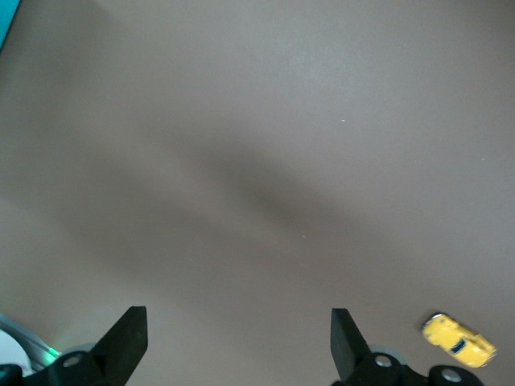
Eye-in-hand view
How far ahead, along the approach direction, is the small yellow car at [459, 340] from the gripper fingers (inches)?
11 inches
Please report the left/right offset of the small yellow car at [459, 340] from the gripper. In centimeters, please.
30 centimeters right
